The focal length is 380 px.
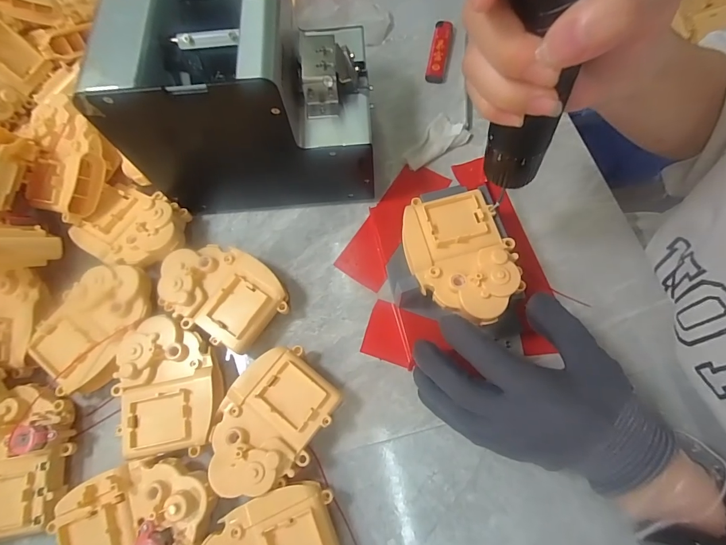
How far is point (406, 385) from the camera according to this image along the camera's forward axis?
296 millimetres

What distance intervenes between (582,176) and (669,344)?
0.520ft

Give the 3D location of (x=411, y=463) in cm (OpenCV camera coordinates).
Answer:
(3.6, 14.0, 27.6)

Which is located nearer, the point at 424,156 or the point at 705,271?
the point at 705,271

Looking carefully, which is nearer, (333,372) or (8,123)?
(333,372)

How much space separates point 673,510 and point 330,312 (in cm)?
25.2

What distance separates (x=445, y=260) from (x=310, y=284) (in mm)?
122

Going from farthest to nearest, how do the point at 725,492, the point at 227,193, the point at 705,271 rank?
the point at 227,193
the point at 705,271
the point at 725,492

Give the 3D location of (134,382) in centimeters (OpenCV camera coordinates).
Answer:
(-17.1, 8.2, 28.1)

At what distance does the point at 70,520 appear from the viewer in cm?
24.9

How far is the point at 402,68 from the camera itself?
16.20 inches

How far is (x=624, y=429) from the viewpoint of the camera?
219 millimetres

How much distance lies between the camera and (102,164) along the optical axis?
0.328m

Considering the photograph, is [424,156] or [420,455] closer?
[420,455]

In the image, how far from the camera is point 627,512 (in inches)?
9.02

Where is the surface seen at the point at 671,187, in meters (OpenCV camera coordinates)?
(0.268, -0.074, 0.328)

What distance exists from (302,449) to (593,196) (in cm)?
32.6

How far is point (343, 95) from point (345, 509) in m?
0.310

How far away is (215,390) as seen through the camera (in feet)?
0.920

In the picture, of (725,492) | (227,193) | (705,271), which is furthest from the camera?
(227,193)

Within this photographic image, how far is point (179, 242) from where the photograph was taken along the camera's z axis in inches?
12.60

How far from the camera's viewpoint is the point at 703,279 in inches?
9.69

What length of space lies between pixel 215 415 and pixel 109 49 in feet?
0.825
